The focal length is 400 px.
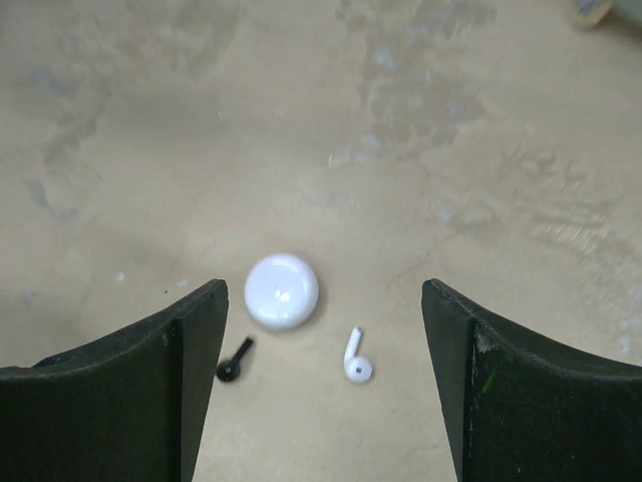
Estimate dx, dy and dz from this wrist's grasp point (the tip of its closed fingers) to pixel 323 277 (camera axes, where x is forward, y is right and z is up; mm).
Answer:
(118, -2, -5)

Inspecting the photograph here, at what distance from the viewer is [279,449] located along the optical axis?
244mm

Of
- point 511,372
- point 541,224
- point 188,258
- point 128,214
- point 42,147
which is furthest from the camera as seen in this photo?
point 42,147

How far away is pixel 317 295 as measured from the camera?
254 mm

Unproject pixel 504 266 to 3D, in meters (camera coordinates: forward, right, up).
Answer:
(0.246, 0.110, -0.013)

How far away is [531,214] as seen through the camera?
0.251m

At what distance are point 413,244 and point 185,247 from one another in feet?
0.553

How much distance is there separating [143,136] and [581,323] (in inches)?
13.92

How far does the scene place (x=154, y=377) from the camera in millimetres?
88

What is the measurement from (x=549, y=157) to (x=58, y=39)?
467mm

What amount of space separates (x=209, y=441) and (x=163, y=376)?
19.3cm

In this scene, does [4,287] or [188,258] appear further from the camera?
[4,287]

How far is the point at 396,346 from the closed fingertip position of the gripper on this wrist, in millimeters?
116

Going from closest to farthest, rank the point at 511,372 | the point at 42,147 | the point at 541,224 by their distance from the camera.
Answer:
the point at 511,372, the point at 541,224, the point at 42,147

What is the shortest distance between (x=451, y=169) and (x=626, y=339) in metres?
0.144

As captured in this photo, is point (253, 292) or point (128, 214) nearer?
point (253, 292)

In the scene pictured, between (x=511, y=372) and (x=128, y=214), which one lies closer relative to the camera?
(x=511, y=372)

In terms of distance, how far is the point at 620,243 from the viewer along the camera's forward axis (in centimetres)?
23.5

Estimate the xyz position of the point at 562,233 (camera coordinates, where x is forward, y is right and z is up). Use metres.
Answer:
(0.244, 0.146, 0.008)

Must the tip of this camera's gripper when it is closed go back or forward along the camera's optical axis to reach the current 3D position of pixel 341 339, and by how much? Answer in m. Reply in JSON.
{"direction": "forward", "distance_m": 0.105}

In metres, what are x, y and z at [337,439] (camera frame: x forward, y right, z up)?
(0.238, 0.006, -0.117)

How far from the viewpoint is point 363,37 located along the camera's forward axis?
12.46 inches

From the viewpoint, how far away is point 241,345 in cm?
26.2

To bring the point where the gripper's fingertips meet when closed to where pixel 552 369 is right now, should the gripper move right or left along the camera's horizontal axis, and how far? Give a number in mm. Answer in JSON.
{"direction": "right", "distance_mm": 39}

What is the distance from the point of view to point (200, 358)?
11.7 centimetres

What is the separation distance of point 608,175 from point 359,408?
0.215 meters

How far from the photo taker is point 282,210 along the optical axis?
0.289 meters
